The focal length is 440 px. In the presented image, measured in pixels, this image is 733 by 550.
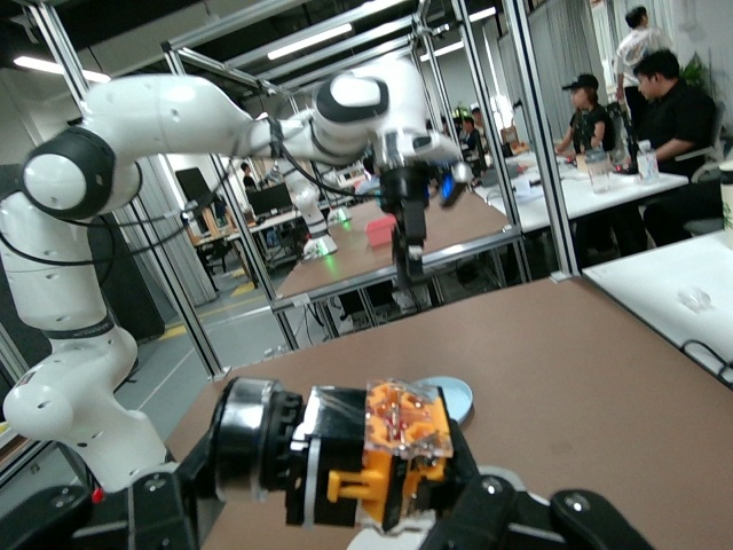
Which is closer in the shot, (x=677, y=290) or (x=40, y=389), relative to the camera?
(x=40, y=389)

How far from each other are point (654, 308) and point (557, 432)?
1.515ft

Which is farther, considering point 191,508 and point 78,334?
point 78,334

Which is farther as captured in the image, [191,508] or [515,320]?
[515,320]

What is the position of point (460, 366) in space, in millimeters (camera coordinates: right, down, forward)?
(217, 212, 1054)

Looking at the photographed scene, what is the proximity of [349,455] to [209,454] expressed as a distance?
4.1 centimetres

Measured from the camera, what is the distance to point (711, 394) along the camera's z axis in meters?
0.721

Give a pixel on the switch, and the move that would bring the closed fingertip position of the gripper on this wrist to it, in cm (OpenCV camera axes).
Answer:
(367, 453), offset (1.0, -1.5, -5.1)

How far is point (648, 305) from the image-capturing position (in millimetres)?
1035

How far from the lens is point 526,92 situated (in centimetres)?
118.1

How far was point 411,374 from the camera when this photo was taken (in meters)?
1.093

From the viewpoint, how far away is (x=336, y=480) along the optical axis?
11.1 cm

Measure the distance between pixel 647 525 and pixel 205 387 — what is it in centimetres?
124.4

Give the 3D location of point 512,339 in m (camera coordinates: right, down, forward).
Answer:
(0.352, 0.155, 1.091)

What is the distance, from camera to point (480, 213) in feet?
7.966

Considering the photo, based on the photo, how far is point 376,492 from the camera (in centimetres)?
11.3

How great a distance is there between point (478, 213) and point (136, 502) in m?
2.467

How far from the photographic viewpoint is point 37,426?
2.031 feet
